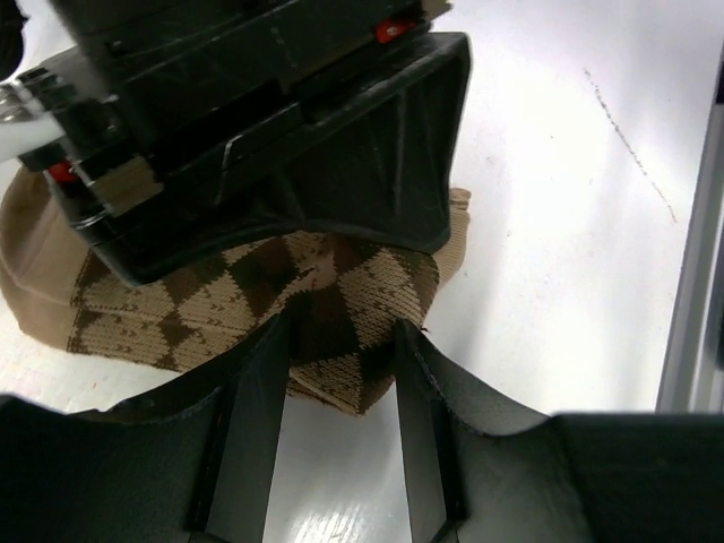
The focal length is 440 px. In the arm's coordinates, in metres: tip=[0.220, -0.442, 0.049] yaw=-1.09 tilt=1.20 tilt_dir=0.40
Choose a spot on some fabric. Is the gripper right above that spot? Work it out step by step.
Fabric: pixel (345, 287)
Spot straight below the gripper: (342, 327)
Gap right in the picture ≈ 0.000 m
Gap up in the picture ≈ 0.013 m
Picture right, in the arm's axes = (cos(yaw), sin(yaw)) = (cos(-1.09), sin(-1.09)) = (0.462, -0.887)
Picture up, in the arm's axes = (-sin(yaw), cos(yaw)) = (0.887, 0.462)
Move = gap right × picture right + gap up × picture up = 0.000 × (0.462, -0.887) + 0.013 × (0.887, 0.462) = (0.012, 0.006) m
Goal = tip + move = (0.220, -0.442) + (0.012, 0.006) = (0.232, -0.436) m
Length of the move = √(0.012² + 0.006²) = 0.013 m
Lined up (within 0.02 m)? 0.013 < 0.02, so yes
